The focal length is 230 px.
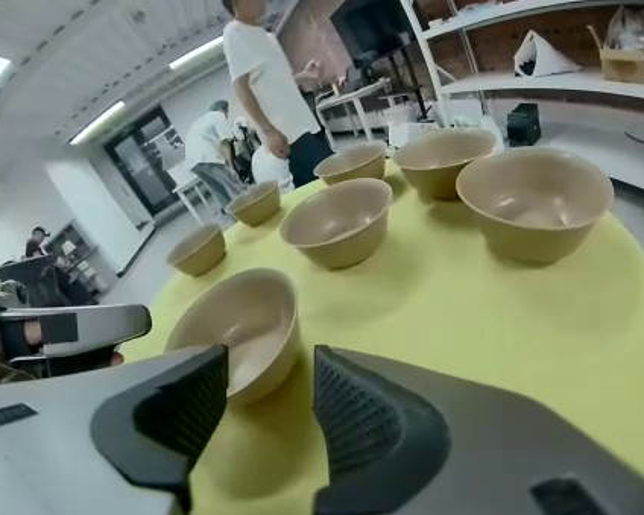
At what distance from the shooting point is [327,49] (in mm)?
3001

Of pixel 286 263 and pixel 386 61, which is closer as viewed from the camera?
pixel 286 263

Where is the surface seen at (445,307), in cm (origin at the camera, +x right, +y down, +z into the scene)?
(8.9, 3.6, 16.3)

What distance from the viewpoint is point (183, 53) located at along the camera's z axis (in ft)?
8.344

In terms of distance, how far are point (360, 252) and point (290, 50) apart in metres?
5.609

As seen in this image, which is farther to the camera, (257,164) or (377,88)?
(377,88)

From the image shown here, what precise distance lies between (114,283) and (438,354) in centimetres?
453.4

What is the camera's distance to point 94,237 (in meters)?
2.632

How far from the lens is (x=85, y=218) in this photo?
2.552m

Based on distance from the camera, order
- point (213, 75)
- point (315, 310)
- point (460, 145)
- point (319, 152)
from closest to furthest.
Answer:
point (315, 310) < point (460, 145) < point (319, 152) < point (213, 75)

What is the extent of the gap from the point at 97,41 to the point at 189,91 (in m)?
2.738

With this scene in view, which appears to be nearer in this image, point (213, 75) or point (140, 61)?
point (140, 61)

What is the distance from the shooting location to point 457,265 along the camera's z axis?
0.611ft

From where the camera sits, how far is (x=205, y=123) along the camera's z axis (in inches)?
65.11

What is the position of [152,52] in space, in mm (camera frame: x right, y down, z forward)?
(-2524, -3295, 2179)

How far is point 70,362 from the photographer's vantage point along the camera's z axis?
0.313 feet

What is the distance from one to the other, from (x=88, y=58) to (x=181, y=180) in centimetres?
227.3

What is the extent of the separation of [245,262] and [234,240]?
3.60 inches

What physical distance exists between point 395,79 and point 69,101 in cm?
465.8

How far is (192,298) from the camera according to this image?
30.8 cm

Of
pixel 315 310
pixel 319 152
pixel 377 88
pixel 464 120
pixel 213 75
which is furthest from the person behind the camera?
pixel 213 75

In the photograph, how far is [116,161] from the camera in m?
3.600

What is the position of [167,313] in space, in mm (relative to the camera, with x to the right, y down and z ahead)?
(-230, 93, 300)
